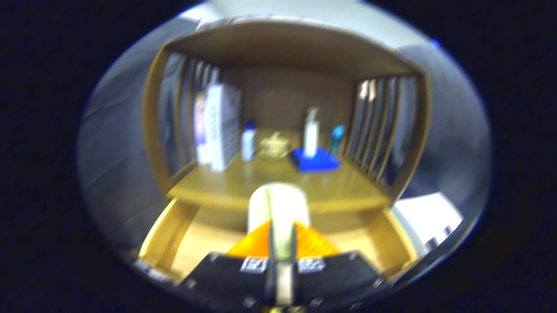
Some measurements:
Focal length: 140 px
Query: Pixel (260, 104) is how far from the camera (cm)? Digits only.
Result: 47.5
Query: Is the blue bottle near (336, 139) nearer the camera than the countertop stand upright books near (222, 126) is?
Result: no
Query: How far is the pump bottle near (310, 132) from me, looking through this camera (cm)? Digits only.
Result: 44.7
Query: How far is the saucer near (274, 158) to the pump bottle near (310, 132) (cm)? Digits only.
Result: 15.0
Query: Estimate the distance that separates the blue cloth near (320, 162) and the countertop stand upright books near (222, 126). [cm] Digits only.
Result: 29.4
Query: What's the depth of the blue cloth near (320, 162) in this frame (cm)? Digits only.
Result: 41.2
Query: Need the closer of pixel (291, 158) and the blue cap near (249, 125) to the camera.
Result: blue cap near (249, 125)
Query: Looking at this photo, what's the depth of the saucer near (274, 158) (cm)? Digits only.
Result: 44.6
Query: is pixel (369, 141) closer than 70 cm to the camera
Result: yes
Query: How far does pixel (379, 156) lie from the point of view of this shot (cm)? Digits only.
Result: 34.1
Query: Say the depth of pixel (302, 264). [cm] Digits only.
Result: 6.2
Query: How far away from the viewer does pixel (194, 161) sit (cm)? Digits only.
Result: 36.4
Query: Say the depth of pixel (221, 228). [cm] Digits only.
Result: 30.7
